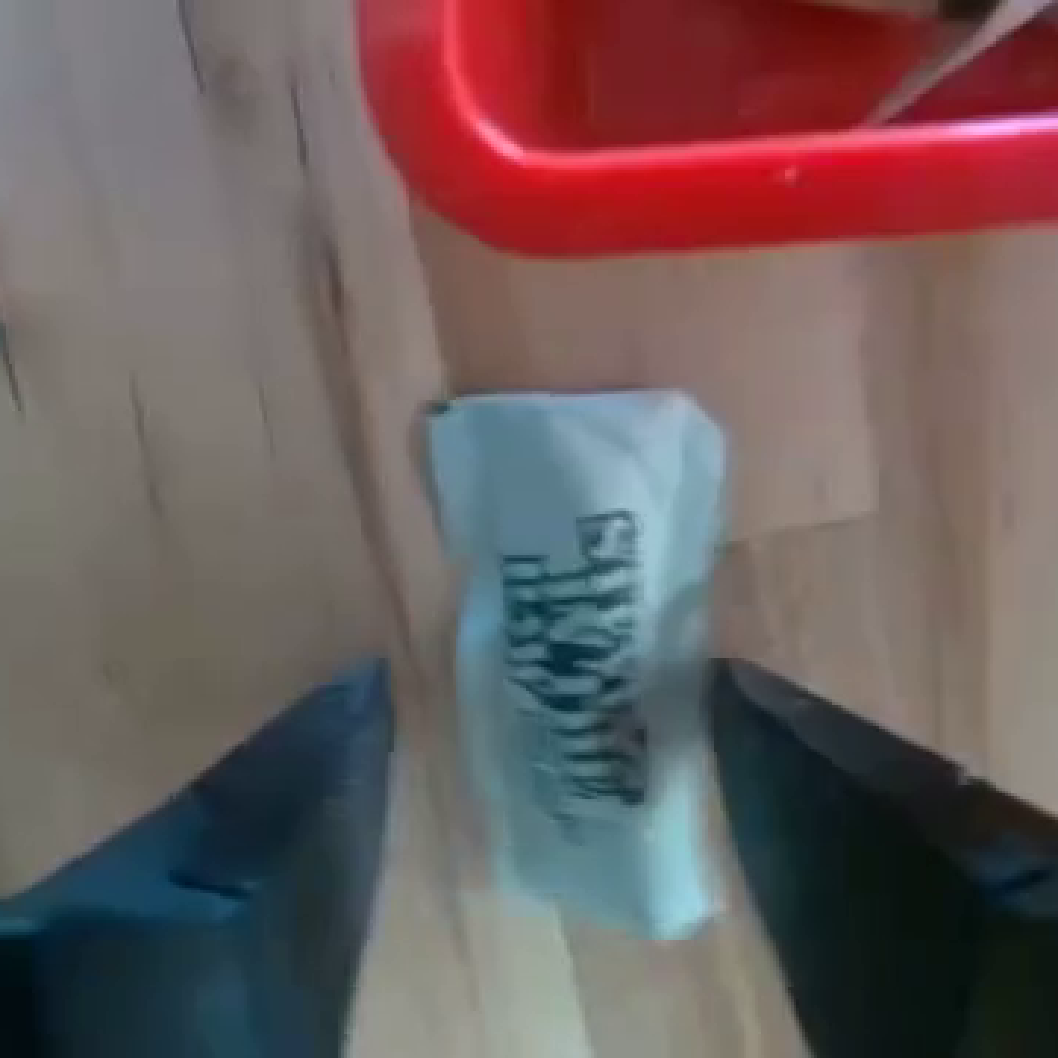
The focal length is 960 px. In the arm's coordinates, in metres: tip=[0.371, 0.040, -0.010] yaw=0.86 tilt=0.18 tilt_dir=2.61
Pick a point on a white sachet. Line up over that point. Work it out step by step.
White sachet: at (580, 653)
Spot straight below the gripper: (561, 696)
Offset right in the image ≈ 0.002 m
Offset up in the image ≈ 0.007 m
Image right, in the arm's axes = (cos(yaw), sin(yaw)) = (cos(0.86), sin(0.86)) = (0.652, 0.758)
Image up, in the arm's axes = (-sin(yaw), cos(yaw)) = (-0.758, 0.652)
Move = offset right × image right + offset up × image up = 0.002 × (0.652, 0.758) + 0.007 × (-0.758, 0.652) = (-0.004, 0.006) m
Goal = tip + move = (0.371, 0.040) + (-0.004, 0.006) = (0.367, 0.046) m
Distance to move = √((-0.004)² + 0.006²) = 0.007 m
Lined up already (within 0.02 m)? 0.007 < 0.02, so yes
